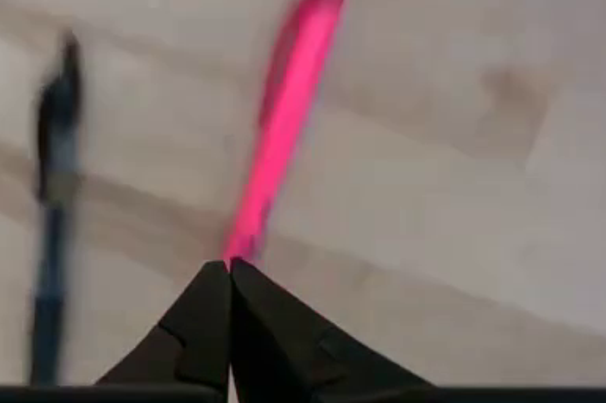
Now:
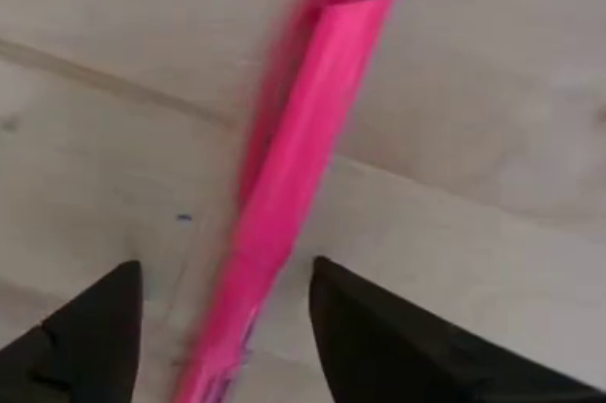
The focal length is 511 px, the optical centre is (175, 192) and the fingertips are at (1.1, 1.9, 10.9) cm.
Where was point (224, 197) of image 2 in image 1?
[250, 125]
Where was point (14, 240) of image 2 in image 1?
[129, 156]
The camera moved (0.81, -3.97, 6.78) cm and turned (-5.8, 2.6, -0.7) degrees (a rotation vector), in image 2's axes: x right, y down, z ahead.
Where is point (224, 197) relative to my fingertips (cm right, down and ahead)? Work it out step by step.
Match in image 1: (250, 125)
Lens distortion: small
With the camera's turn undone = (250, 125) rotated by (5.8, -2.6, 0.7) degrees = (229, 73)
Disparity in y = 73 − 197 = -124 px
Pixels from centre = 73 − 192 = -119 px
Depth = (focal length × move down − pixels from centre × move ahead) ÷ disparity = (511 × (-3.97) − (-119) × 6.78) ÷ (-124) = (-2028.67 − (-806.82)) ÷ (-124) = -1221.85 ÷ (-124) = 9.9 cm
Right of the camera = (x − centre x) × depth ÷ focal length = (224 − 175) × 9.9 ÷ 511 = 0.9 cm
Down from the camera = (y − centre y) × depth ÷ focal length = (197 − 192) × 9.9 ÷ 511 = 0.1 cm
Offset = (right, down, depth) − fingertips = (0.9, 0.1, 9.9) − (1.1, 1.9, 10.9) = (-0.2, -1.8, -1.0) cm
Between the fingers? no
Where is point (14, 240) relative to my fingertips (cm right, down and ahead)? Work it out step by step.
Match in image 1: (129, 156)
Lens distortion: small
With the camera's turn undone = (129, 156) rotated by (5.8, -2.6, 0.7) degrees = (106, 102)
Disparity in y = 102 − 240 = -138 px
Pixels from centre = 102 − 192 = -90 px
Depth = (focal length × move down − pixels from centre × move ahead) ÷ disparity = (511 × (-3.97) − (-90) × 6.78) ÷ (-138) = (-2028.67 − (-610.2)) ÷ (-138) = -1418.47 ÷ (-138) = 10.3 cm
Right of the camera = (x − centre x) × depth ÷ focal length = (14 − 175) × 10.3 ÷ 511 = -3.2 cm
Down from the camera = (y − centre y) × depth ÷ focal length = (240 − 192) × 10.3 ÷ 511 = 1.0 cm
Offset = (right, down, depth) − fingertips = (-3.2, 1.0, 10.3) − (1.1, 1.9, 10.9) = (-4.3, -0.9, -0.6) cm
Between the fingers? maybe
